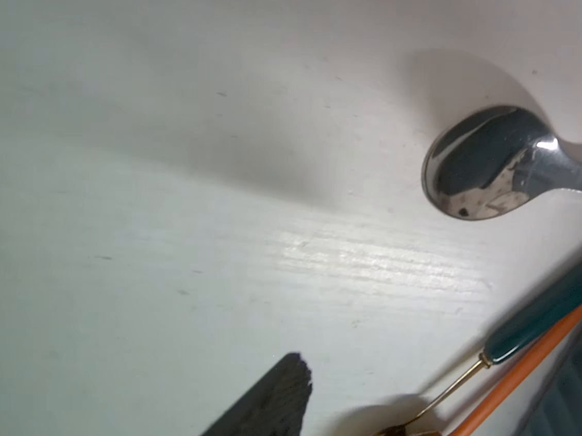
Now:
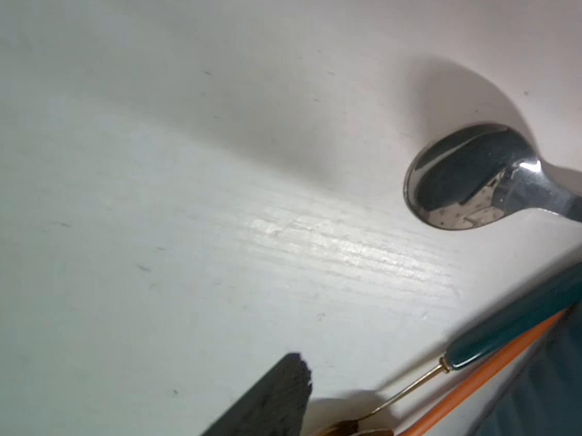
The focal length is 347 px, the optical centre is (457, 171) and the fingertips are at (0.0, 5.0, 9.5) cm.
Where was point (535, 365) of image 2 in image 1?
[578, 351]
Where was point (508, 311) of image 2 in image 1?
[543, 298]
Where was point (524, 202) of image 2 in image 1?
[546, 183]
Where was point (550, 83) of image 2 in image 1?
[557, 57]
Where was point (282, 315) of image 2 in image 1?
[318, 326]
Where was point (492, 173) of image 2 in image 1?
[510, 156]
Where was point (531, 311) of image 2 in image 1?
[567, 296]
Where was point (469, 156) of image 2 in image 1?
[484, 140]
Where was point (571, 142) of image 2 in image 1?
out of view
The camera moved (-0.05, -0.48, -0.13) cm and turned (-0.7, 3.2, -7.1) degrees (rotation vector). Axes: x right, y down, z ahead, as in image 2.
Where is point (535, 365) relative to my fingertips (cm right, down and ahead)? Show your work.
In image 1: (578, 351)
Lens distortion: small, but non-square pixels can throw off triangulation
Estimated depth ~ 18.3 cm
Right of the camera ~ 4.1 cm
Down from the camera ~ 9.6 cm
From the fingertips = (right, down, depth) - fingertips = (4.1, 9.6, 18.3) - (0.0, 5.0, 9.5) = (4.1, 4.6, 8.8) cm
Would the fingertips close on that exact spot? no
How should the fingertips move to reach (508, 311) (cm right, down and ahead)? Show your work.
In image 1: (543, 298)
Lens distortion: small, but non-square pixels can throw off triangulation
Estimated depth ~ 16.7 cm
Right of the camera ~ 2.4 cm
Down from the camera ~ 6.3 cm
From the fingertips = (right, down, depth) - fingertips = (2.4, 6.3, 16.7) - (0.0, 5.0, 9.5) = (2.4, 1.3, 7.2) cm
Would the fingertips close on that exact spot? no
